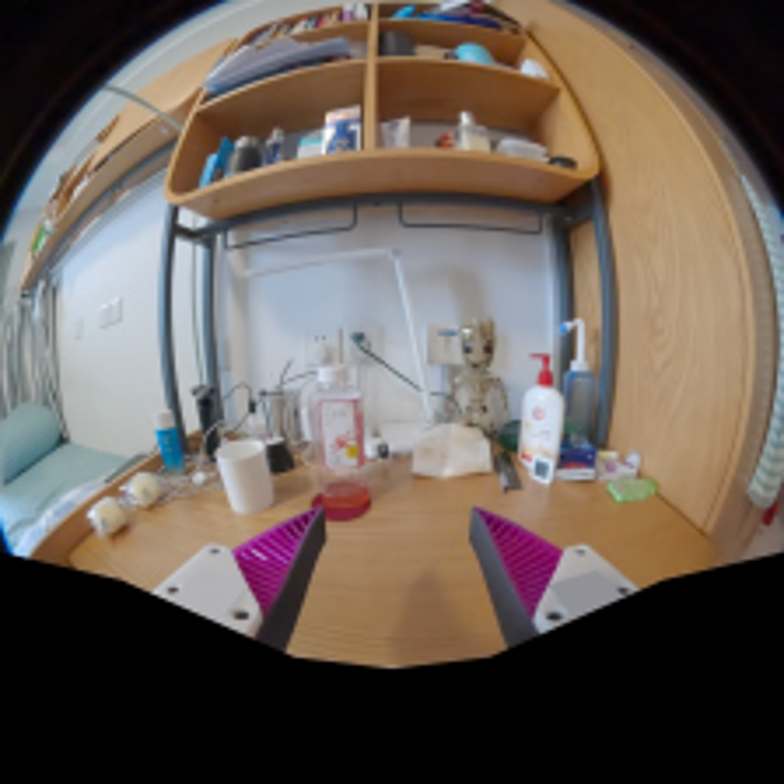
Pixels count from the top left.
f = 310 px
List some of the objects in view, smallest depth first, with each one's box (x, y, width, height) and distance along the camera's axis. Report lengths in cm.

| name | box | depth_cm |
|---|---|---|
| green soap | [609, 480, 49, 24] | 34.1 |
| white cup | [217, 441, 56, 73] | 36.2 |
| clear pink pump bottle | [312, 364, 59, 158] | 36.4 |
| blue bottle | [262, 130, 22, 34] | 38.7 |
| blue bottle | [154, 410, 32, 62] | 43.1 |
| white lotion bottle | [518, 354, 46, 115] | 45.4 |
| white tissue pack | [413, 424, 81, 56] | 48.5 |
| blue bottle | [560, 318, 35, 130] | 49.3 |
| groot figurine | [452, 318, 56, 116] | 54.4 |

